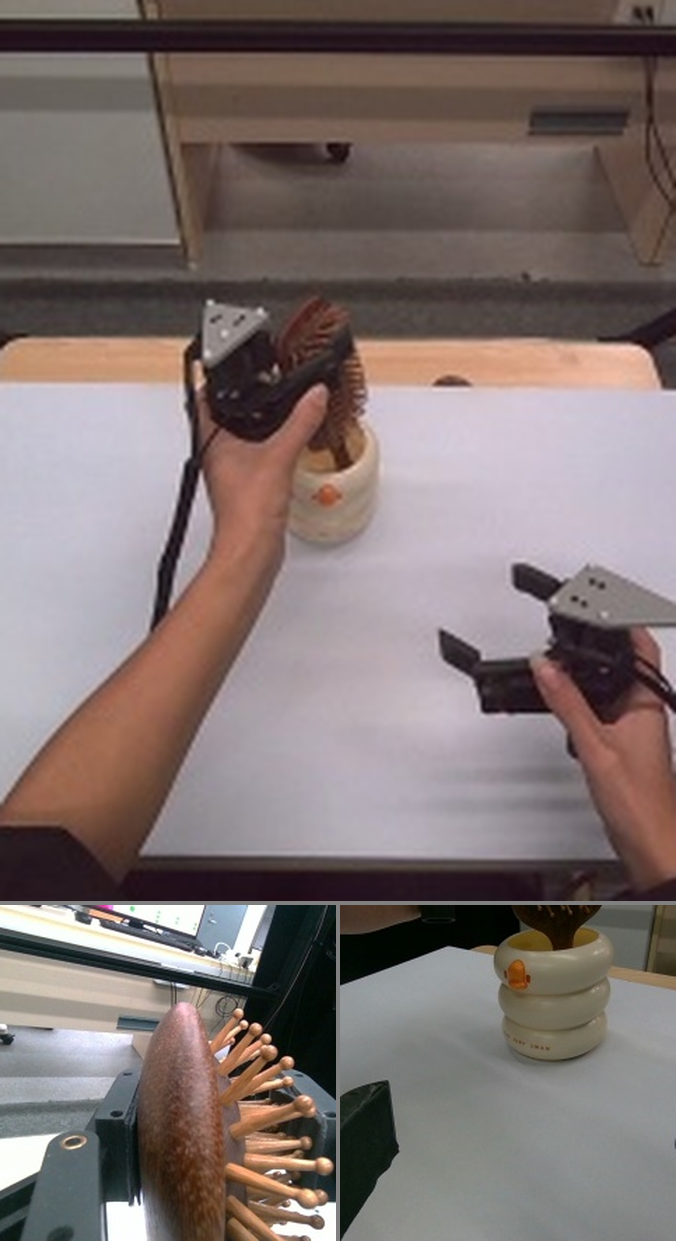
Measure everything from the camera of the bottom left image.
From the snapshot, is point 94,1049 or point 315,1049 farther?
point 94,1049

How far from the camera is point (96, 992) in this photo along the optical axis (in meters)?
1.276

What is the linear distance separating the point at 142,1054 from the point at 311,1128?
75.43 inches

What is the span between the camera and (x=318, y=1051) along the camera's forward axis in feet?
4.317

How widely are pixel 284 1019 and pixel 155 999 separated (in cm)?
57.4

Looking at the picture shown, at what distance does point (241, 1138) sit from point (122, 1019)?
1.347m

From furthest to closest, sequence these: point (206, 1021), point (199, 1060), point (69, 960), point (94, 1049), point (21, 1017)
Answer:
point (94, 1049) > point (206, 1021) > point (21, 1017) > point (69, 960) > point (199, 1060)

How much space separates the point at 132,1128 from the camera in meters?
0.084

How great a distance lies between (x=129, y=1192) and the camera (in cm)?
8.4

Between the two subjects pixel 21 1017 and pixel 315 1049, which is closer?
pixel 21 1017

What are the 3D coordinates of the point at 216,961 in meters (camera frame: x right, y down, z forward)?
(0.225, -0.516, 1.398)

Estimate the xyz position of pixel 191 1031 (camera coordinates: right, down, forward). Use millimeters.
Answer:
(6, -11, 82)

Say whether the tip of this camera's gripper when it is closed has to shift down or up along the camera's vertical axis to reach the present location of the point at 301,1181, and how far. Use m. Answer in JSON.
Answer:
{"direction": "down", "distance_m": 0.023}

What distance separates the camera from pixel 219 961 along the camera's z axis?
142.3 centimetres

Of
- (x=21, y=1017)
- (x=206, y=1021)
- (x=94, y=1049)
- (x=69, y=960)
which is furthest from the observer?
(x=94, y=1049)

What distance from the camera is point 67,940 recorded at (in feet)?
3.627

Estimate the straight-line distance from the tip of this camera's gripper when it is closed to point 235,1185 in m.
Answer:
0.040

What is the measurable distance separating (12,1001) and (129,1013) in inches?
18.51

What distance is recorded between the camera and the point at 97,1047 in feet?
6.436

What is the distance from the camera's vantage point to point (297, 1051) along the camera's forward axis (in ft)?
4.538

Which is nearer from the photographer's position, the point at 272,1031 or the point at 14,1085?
the point at 272,1031

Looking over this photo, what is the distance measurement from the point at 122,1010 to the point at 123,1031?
4.24 inches

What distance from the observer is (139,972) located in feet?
3.145

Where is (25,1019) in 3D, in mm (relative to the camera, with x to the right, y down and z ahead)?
(-568, -216, 1236)

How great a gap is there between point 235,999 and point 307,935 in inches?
18.94

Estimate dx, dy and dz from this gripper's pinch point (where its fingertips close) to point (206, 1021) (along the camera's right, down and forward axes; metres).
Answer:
(0.186, -0.272, 1.457)

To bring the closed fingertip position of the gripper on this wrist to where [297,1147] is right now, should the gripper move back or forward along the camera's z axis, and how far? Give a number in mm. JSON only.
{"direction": "back", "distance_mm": 26}
